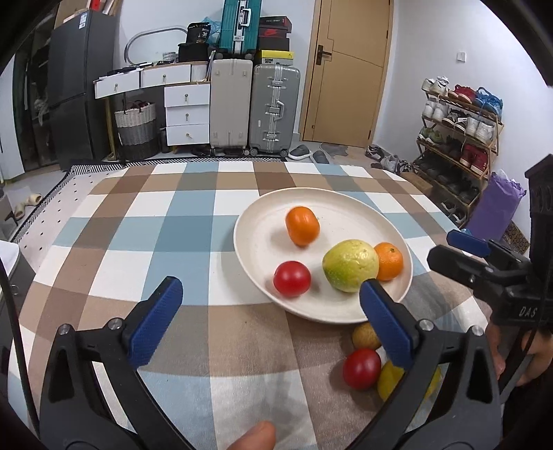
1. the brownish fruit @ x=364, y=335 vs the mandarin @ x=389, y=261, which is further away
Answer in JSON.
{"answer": "mandarin"}
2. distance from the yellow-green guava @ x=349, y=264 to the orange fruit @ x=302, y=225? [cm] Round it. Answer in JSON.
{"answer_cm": 7}
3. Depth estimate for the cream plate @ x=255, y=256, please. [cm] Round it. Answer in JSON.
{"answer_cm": 21}
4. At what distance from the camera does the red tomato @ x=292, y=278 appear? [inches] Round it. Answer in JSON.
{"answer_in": 7}
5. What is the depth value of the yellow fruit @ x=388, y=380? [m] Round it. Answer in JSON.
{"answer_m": 0.09}
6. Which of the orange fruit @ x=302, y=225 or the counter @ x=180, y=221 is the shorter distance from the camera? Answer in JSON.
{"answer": "orange fruit"}
